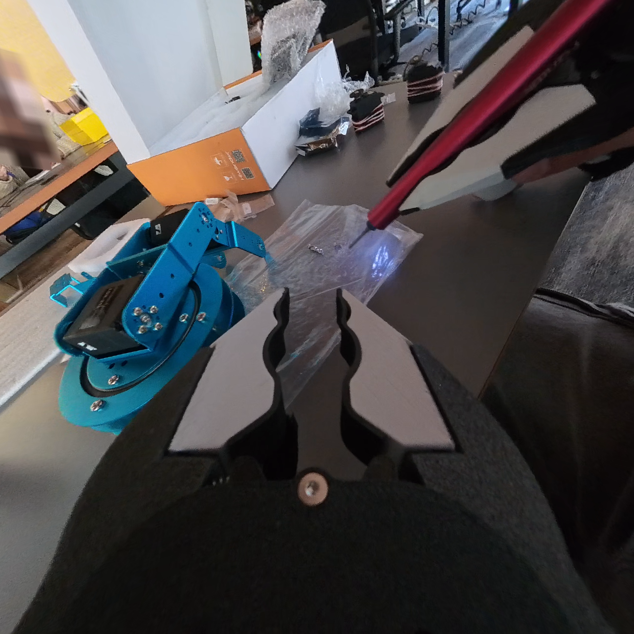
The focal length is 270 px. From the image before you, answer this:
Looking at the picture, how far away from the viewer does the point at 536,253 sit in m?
0.189

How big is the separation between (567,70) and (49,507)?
439 millimetres

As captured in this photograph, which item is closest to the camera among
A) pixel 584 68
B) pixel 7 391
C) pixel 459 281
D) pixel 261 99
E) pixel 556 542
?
pixel 556 542

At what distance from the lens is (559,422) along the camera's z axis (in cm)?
28.9

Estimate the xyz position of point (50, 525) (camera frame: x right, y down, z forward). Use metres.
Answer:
(-0.200, 0.157, 0.200)

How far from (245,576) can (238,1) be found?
779mm

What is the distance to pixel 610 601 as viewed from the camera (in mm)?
208

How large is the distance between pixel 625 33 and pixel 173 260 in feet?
0.816

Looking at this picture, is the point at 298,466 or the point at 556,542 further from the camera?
the point at 298,466

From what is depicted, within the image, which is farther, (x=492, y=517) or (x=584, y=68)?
(x=584, y=68)

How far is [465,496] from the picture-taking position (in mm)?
54

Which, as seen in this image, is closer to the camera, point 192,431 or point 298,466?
point 192,431

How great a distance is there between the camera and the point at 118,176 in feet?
3.497

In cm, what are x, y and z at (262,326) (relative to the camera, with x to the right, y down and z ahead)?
(-2.1, 0.4, 10.3)

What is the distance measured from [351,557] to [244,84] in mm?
797

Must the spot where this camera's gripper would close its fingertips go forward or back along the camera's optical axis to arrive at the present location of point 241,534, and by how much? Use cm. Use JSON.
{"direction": "back", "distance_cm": 10.7}

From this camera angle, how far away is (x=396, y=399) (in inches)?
2.94

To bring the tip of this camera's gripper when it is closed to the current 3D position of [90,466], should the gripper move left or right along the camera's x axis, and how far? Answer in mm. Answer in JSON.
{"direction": "left", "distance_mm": 187}

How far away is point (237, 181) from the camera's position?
40.6 cm

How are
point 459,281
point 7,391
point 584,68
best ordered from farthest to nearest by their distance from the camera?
1. point 7,391
2. point 459,281
3. point 584,68

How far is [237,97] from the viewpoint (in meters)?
0.594

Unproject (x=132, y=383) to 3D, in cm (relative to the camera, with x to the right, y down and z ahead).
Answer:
(-10.3, 3.7, 14.8)

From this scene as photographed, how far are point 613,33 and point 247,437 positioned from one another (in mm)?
220

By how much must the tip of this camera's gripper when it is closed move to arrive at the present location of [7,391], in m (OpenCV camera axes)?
(-0.379, 0.106, 0.173)

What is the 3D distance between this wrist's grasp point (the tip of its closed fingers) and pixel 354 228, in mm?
151

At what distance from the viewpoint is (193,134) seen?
509 millimetres

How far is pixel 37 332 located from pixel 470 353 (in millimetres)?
559
